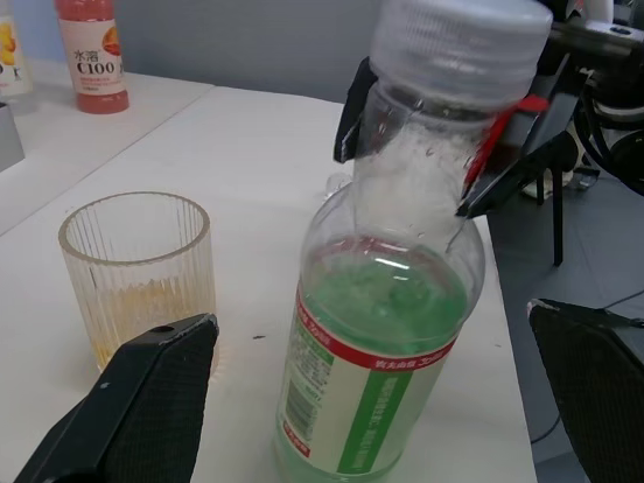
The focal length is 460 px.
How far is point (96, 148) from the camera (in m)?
0.488
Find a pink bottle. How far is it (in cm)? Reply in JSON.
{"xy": [91, 51], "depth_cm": 52.8}
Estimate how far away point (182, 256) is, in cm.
20.1
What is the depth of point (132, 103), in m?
0.607
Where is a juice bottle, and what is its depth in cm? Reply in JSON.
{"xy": [372, 363], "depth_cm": 15.7}
